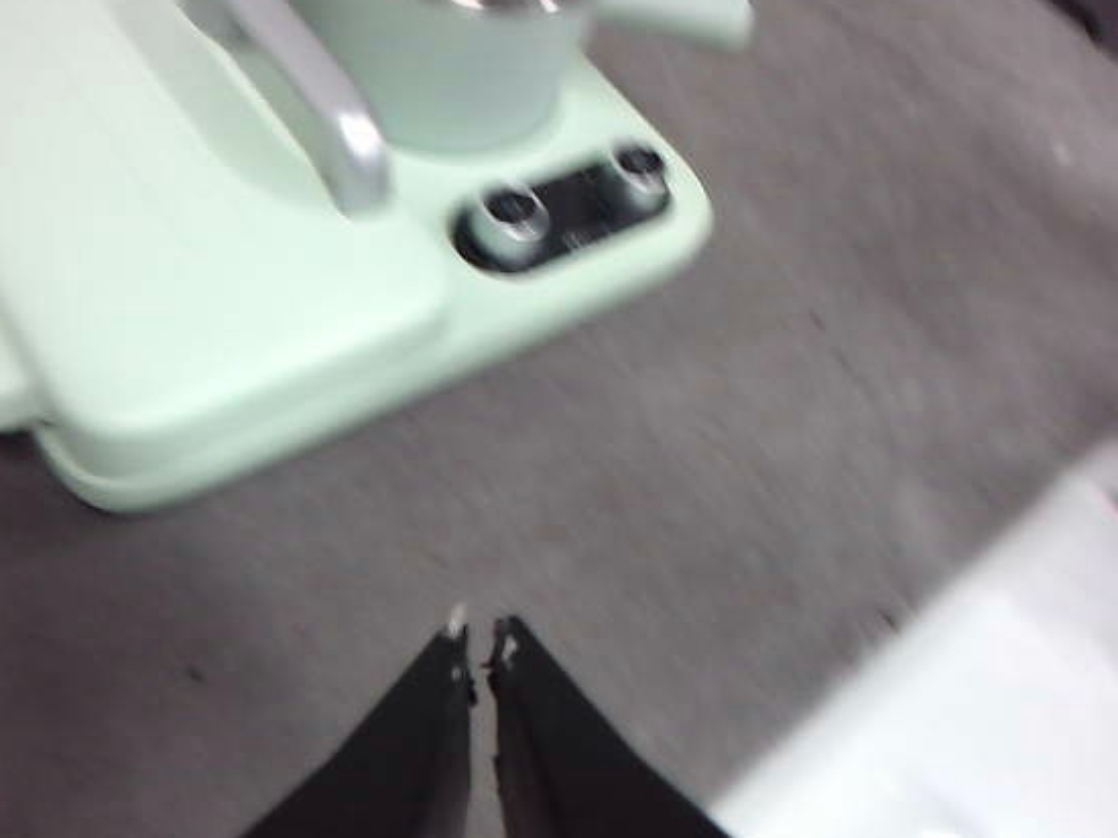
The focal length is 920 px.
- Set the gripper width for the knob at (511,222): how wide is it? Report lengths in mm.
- 36 mm
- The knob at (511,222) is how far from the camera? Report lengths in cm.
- 42.7 cm
